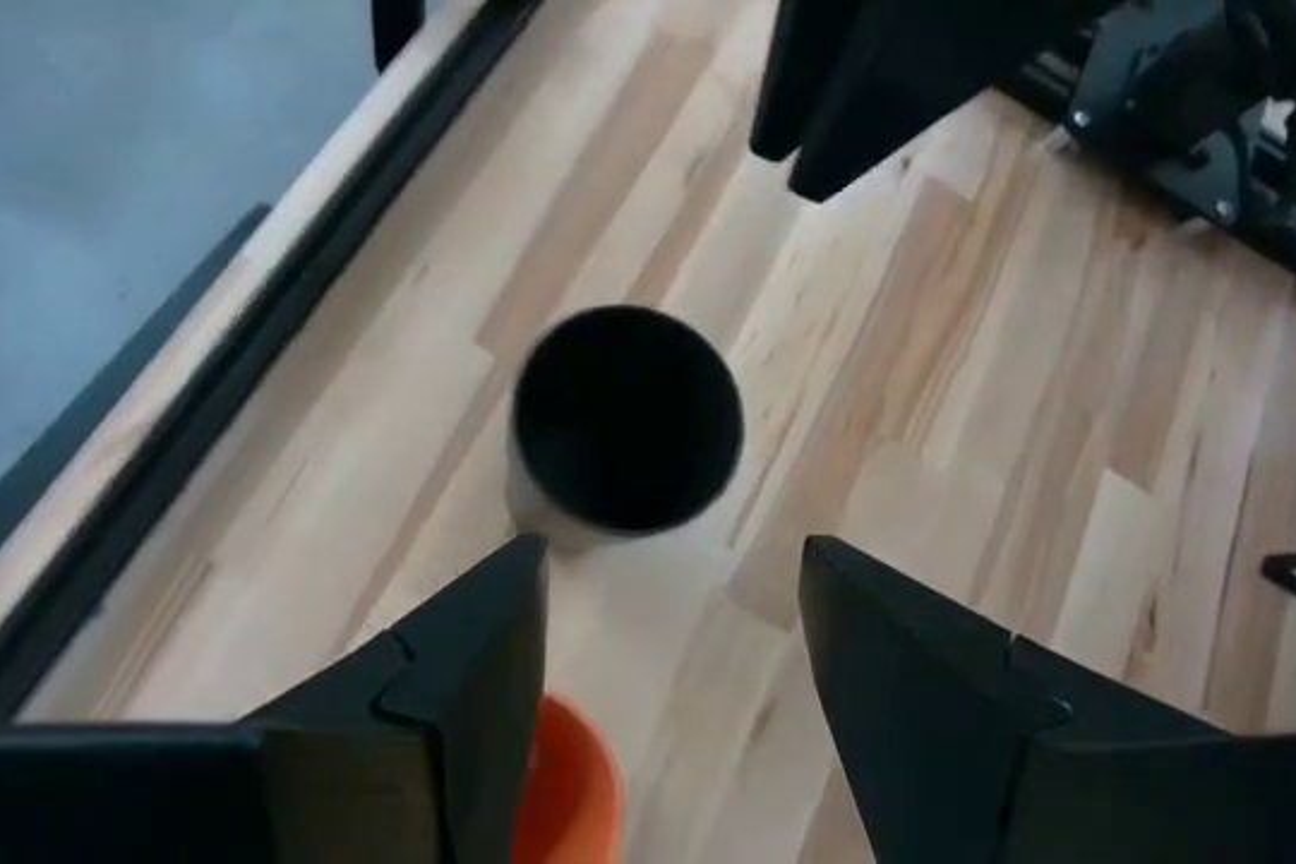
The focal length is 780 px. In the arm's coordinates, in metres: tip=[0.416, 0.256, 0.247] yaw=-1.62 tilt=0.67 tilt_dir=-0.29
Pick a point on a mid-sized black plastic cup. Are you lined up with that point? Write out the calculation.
Mid-sized black plastic cup: pixel (625, 411)
Going straight down, the gripper lands at: (534, 647)
Error right in the image ≈ 0.029 m
Error up in the image ≈ 0.093 m
Image right, in the arm's axes = (cos(yaw), sin(yaw)) = (cos(-1.62), sin(-1.62)) = (-0.049, -0.999)
Image up, in the arm's axes = (-sin(yaw), cos(yaw)) = (0.999, -0.049)
Move = error right · image right + error up · image up = 0.029 · (-0.049, -0.999) + 0.093 · (0.999, -0.049) = (0.091, -0.034) m
New position = tip + move = (0.416, 0.256) + (0.091, -0.034) = (0.507, 0.222) m
Length of the move = √(0.091² + (-0.034)²) = 0.097 m
Lined up (within 0.02 m)? 0.097 ≥ 0.02, so no
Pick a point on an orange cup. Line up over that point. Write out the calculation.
Orange cup: pixel (572, 802)
Going straight down, the gripper lands at: (534, 647)
Error right in the image ≈ 0.009 m
Error up in the image ≈ -0.055 m
Image right, in the arm's axes = (cos(yaw), sin(yaw)) = (cos(-1.62), sin(-1.62)) = (-0.049, -0.999)
Image up, in the arm's axes = (-sin(yaw), cos(yaw)) = (0.999, -0.049)
Move = error right · image right + error up · image up = 0.009 · (-0.049, -0.999) + (-0.055) · (0.999, -0.049) = (-0.055, -0.006) m
New position = tip + move = (0.416, 0.256) + (-0.055, -0.006) = (0.361, 0.250) m
Length of the move = √((-0.055)² + (-0.006)²) = 0.055 m
Lined up to begin with (within 0.02 m)? 0.055 ≥ 0.02, so no
